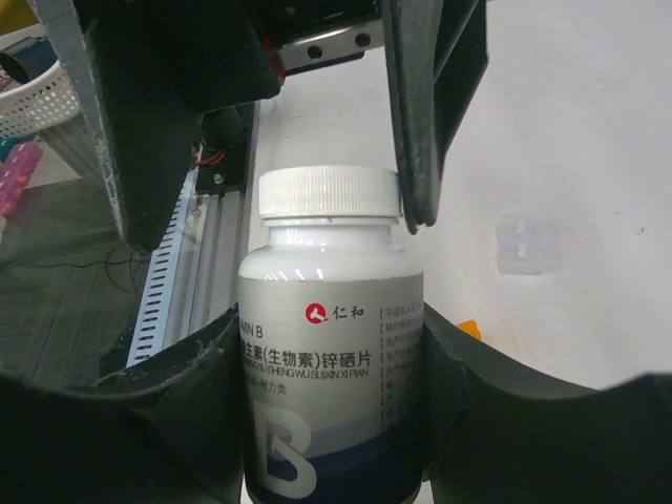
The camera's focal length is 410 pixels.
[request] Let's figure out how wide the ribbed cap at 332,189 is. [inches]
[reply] Something like 0.5 inches.
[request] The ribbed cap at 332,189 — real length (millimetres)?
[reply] It comes to about 35 millimetres.
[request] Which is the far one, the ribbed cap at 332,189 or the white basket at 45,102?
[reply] The white basket lies farther out.
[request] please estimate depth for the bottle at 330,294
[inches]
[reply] About 3.5 inches.
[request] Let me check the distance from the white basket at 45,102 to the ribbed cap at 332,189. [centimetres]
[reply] Roughly 78.8 centimetres in a straight line.
